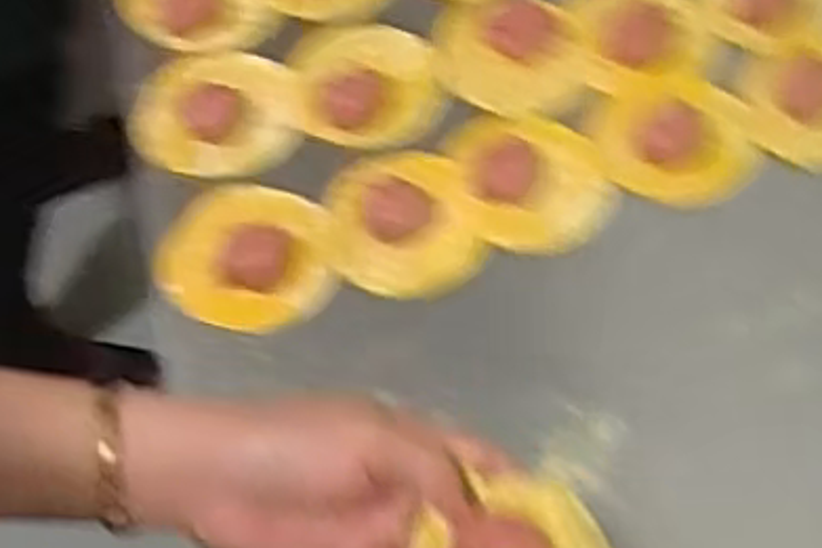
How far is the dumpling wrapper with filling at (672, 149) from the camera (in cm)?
64.5
